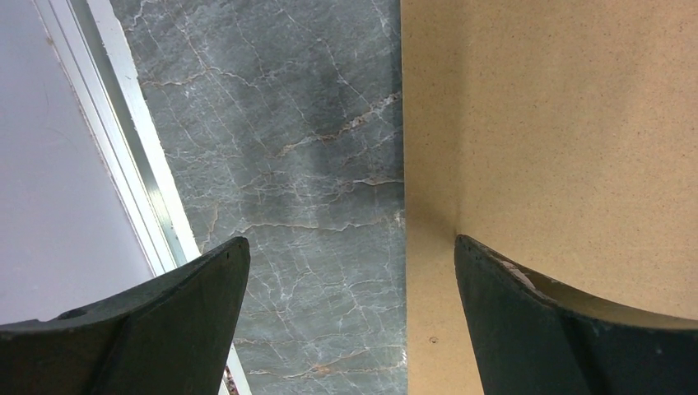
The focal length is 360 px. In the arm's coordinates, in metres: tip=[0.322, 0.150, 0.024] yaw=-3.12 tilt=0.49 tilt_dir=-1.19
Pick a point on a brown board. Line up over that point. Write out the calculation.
Brown board: at (551, 84)
Where the gripper would land: (356, 225)
Error right in the image ≈ 0.069 m
Error up in the image ≈ 0.064 m
Image right, in the arm's axes = (cos(yaw), sin(yaw)) = (cos(-3.12), sin(-3.12)) = (-1.000, -0.022)
Image up, in the arm's axes = (-sin(yaw), cos(yaw)) = (0.022, -1.000)
Move = error right * image right + error up * image up = 0.069 * (-1.000, -0.022) + 0.064 * (0.022, -1.000) = (-0.068, -0.066) m
Target = tip + move = (0.322, 0.150) + (-0.068, -0.066) = (0.254, 0.084) m
Distance to move = sqrt((-0.068)^2 + (-0.066)^2) = 0.095 m
Lined up to begin with (within 0.02 m)? 0.095 >= 0.02, so no
